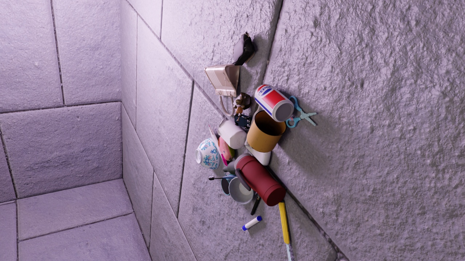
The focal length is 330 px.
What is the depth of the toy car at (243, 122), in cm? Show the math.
Endpoints: (234, 118), (251, 123)
True size ≈ 6.4 cm
Size in the image = sqrt((251 - 234)^2 + (123 - 118)^2) = 18 px
Depth = focal length * true size / size in the image = 330 * 6.4 / 18 = 117.3 cm
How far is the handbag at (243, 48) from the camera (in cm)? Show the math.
Endpoints: (251, 38), (232, 63)
True size ≈ 10.5 cm
Size in the image = sqrt((251 - 232)^2 + (63 - 38)^2) = 31 px
Depth = focal length * true size / size in the image = 330 * 10.5 / 31 = 111.8 cm
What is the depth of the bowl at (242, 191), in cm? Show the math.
Endpoints: (229, 183), (251, 200)
True size ≈ 10.5 cm
Size in the image = sqrt((251 - 229)^2 + (200 - 183)^2) = 28 px
Depth = focal length * true size / size in the image = 330 * 10.5 / 28 = 123.8 cm
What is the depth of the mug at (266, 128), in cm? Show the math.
Endpoints: (272, 118), (254, 149)
True size ≈ 11.3 cm
Size in the image = sqrt((272 - 254)^2 + (149 - 118)^2) = 36 px
Depth = focal length * true size / size in the image = 330 * 11.3 / 36 = 103.6 cm
